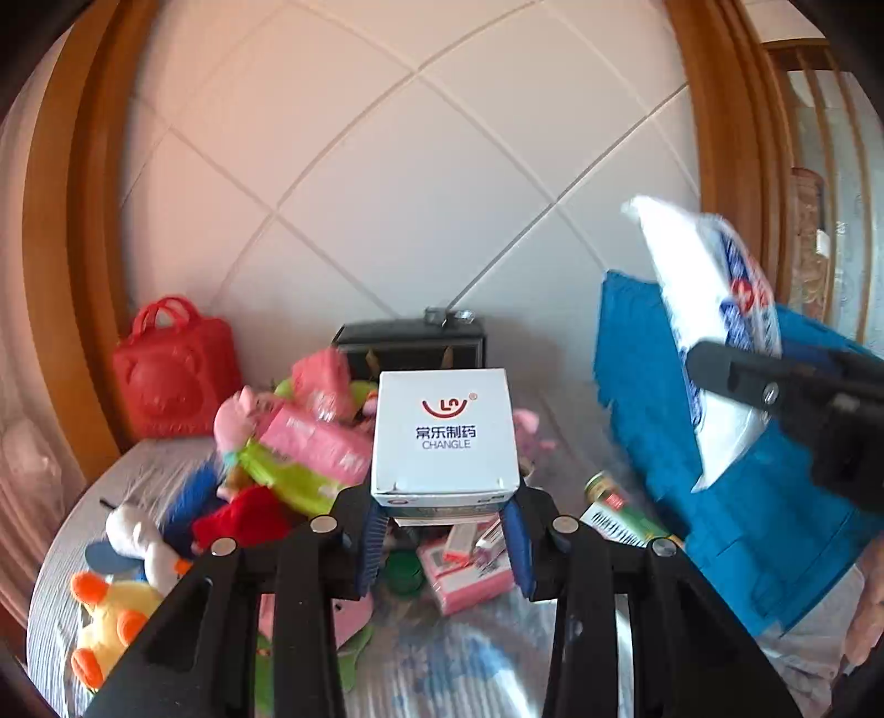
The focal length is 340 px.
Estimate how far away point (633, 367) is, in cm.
41.8
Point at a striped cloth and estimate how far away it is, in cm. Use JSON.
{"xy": [442, 663], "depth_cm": 23.6}
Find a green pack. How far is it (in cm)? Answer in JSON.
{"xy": [293, 475], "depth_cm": 31.5}
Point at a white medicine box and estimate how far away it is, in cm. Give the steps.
Pixel: (445, 437)
Endpoints: (373, 440), (515, 440)
Size in pixels = 515 - 373 = 142 px
True size ≈ 3.8 cm
Depth = focal length · true size / size in pixels = 340 · 3.8 / 142 = 9.1 cm
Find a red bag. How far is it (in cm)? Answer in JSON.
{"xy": [174, 376], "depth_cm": 49.3}
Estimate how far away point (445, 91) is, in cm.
50.7
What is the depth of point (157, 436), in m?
0.53
